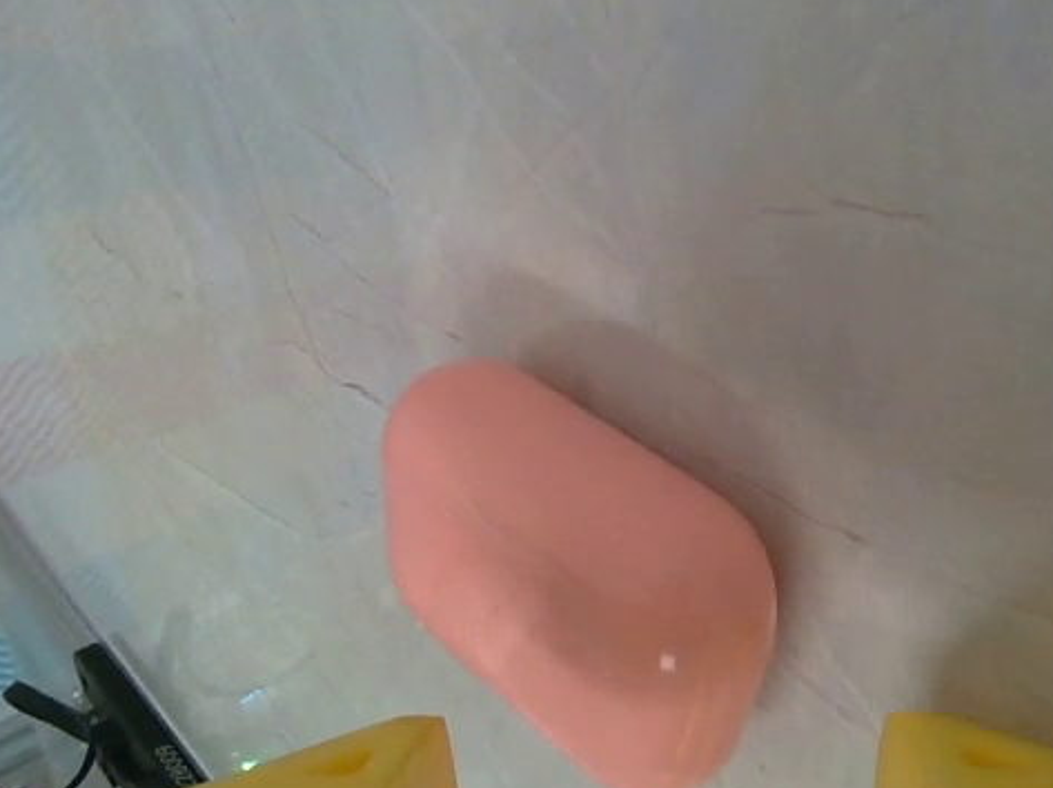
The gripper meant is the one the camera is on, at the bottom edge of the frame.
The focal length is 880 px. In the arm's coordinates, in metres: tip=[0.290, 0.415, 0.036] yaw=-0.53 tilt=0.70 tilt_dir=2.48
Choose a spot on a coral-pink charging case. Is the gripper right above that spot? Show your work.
Coral-pink charging case: pixel (582, 573)
Spot straight below the gripper: (695, 731)
Offset right in the picture ≈ -0.013 m
Offset up in the picture ≈ 0.017 m
Picture right, in the arm's axes = (cos(yaw), sin(yaw)) = (cos(-0.53), sin(-0.53)) = (0.863, -0.506)
Picture up, in the arm's axes = (-sin(yaw), cos(yaw)) = (0.506, 0.863)
Move = offset right × picture right + offset up × picture up = -0.013 × (0.863, -0.506) + 0.017 × (0.506, 0.863) = (-0.003, 0.021) m
Target = tip + move = (0.290, 0.415) + (-0.003, 0.021) = (0.287, 0.436) m
Distance to move = √((-0.003)² + 0.021²) = 0.021 m
Lined up (within 0.02 m)? 0.021 ≥ 0.02, so no
